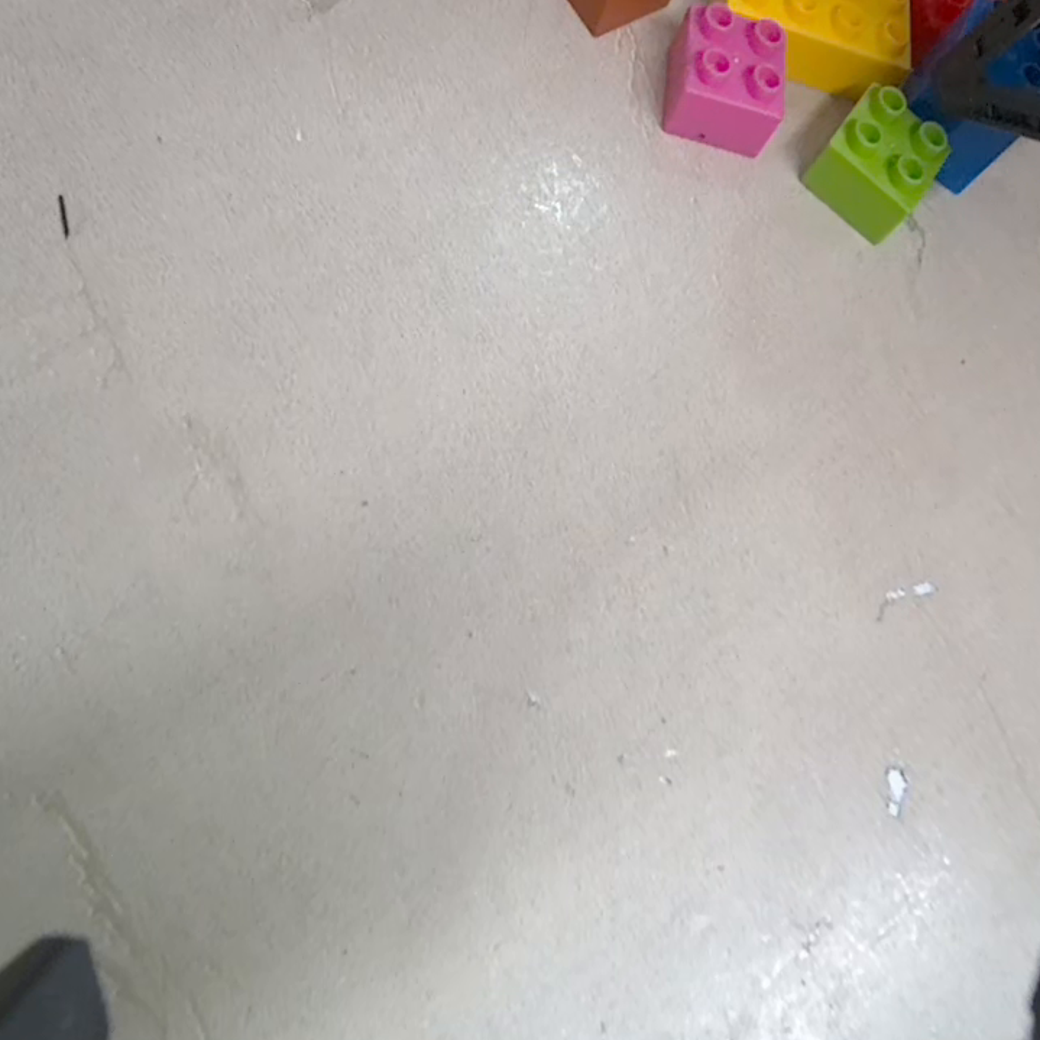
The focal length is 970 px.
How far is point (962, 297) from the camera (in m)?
0.304
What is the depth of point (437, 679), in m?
0.222
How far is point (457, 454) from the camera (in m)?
0.241
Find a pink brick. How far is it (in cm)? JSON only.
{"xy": [722, 110], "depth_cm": 28.3}
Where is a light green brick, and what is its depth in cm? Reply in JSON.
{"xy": [875, 169], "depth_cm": 28.7}
